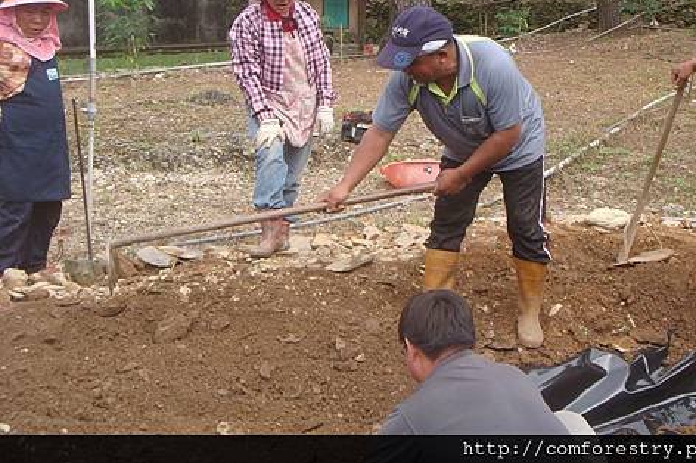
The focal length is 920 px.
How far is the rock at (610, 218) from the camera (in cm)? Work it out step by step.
Opposite edges: (586, 214), (628, 221)
Real size ≈ 24.4 cm
Size in the image = √((628 - 586)² + (221 - 214)²) = 43 px
Distance from the camera = focal length · real size / size in the image = 920 · 24.4 / 43 = 522.0 cm
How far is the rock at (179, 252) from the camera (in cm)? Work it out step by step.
Opposite edges: (158, 247), (203, 256)
Real size ≈ 23.7 cm
Size in the image = √((203 - 158)² + (256 - 247)²) = 46 px
Distance from the camera = focal length · real size / size in the image = 920 · 23.7 / 46 = 474.0 cm
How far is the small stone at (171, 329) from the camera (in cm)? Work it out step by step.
Opposite edges: (154, 338), (193, 318)
Real size ≈ 17.9 cm
Size in the image = √((193 - 154)² + (338 - 318)²) = 44 px
Distance from the camera = focal length · real size / size in the image = 920 · 17.9 / 44 = 374.3 cm
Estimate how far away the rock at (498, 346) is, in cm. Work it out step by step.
Opposite edges: (484, 345), (516, 347)
Real size ≈ 13.6 cm
Size in the image = √((516 - 484)² + (347 - 345)²) = 32 px
Distance from the camera = focal length · real size / size in the image = 920 · 13.6 / 32 = 391.0 cm
